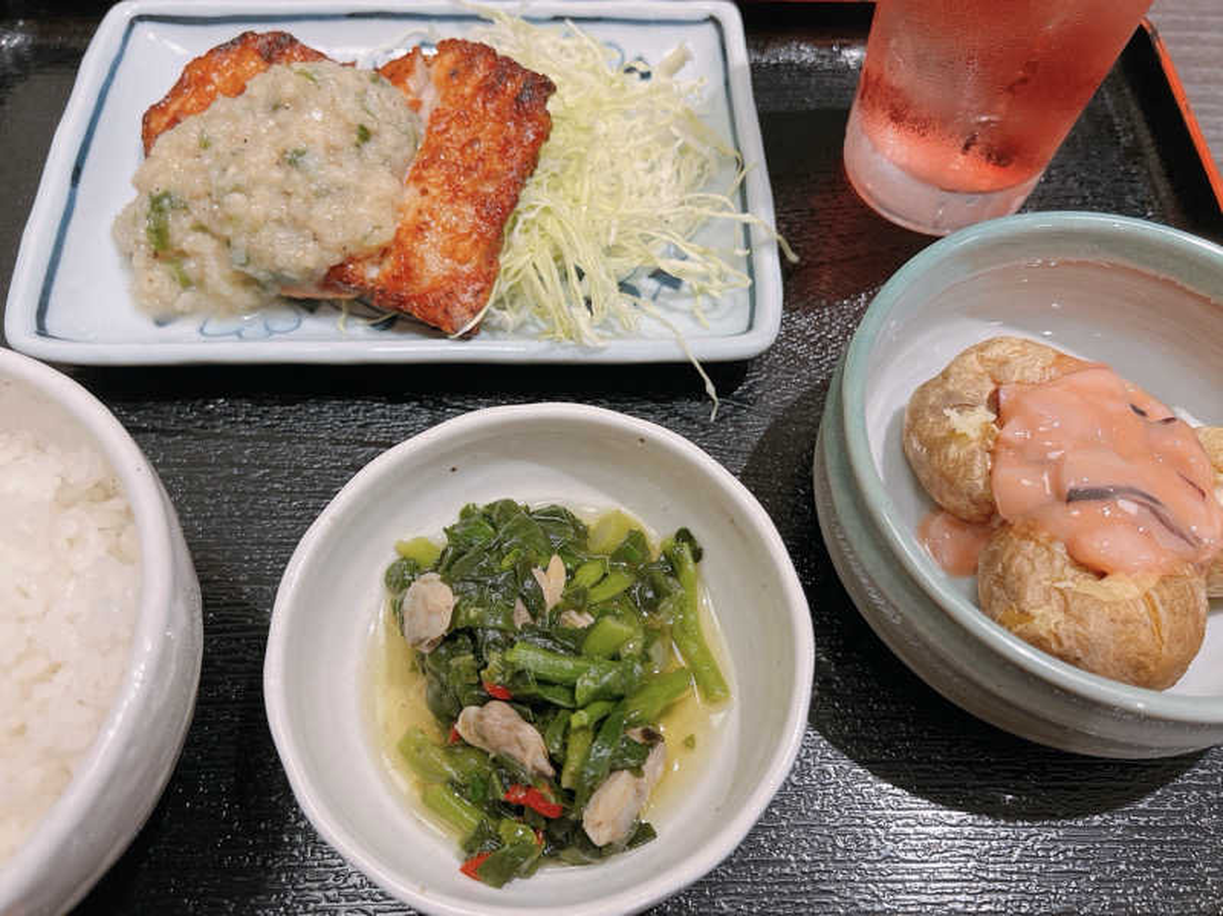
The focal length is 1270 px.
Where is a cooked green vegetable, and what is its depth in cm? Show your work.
Location: (546, 678)
Opposite edges: (522, 877), (567, 509)
Span in the image = sqrt((567 - 522)^2 + (877 - 509)^2) = 371 px
True span ≈ 7.9 cm
Depth = focal length * true span / span in the image = 1270 * 7.9 / 371 = 27.0 cm
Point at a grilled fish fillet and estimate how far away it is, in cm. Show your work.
Location: (439, 176)
Opposite edges: (210, 51), (506, 219)
Span in the image = sqrt((506 - 210)^2 + (219 - 51)^2) = 340 px
True span ≈ 9.7 cm
Depth = focal length * true span / span in the image = 1270 * 9.7 / 340 = 36.2 cm
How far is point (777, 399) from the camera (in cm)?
35.3
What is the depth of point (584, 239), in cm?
37.0
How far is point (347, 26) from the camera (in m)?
0.417
